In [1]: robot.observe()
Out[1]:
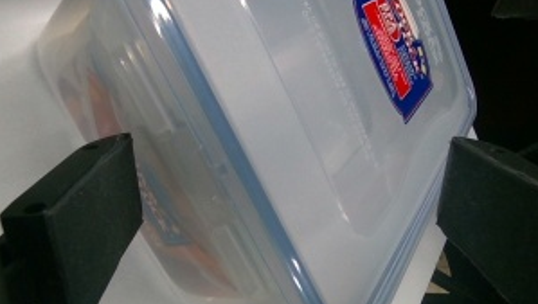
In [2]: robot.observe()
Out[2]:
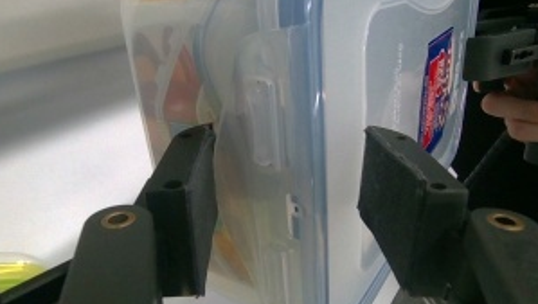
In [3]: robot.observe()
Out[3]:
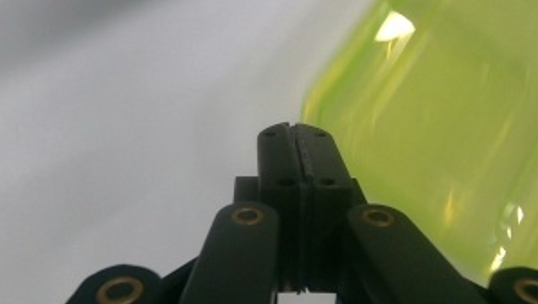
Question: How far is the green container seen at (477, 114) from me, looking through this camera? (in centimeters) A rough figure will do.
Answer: 20 centimetres or so.

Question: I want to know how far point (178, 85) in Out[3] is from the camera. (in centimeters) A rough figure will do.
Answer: About 18 centimetres.

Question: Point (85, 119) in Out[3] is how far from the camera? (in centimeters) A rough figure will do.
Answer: About 17 centimetres from the camera.

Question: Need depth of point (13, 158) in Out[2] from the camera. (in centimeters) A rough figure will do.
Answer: About 21 centimetres.

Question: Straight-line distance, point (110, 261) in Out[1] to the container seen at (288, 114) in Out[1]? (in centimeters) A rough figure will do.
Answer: ~5 centimetres

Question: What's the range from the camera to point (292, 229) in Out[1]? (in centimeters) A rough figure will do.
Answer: Somewhere near 9 centimetres.

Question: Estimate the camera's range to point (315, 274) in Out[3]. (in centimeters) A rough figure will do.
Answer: It's 9 centimetres away.

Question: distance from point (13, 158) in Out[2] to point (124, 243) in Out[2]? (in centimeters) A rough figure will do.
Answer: Looks like 18 centimetres.

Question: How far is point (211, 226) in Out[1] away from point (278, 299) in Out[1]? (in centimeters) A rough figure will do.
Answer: Estimated: 2 centimetres.

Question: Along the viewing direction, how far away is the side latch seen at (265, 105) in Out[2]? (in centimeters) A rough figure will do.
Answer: Maybe 10 centimetres.

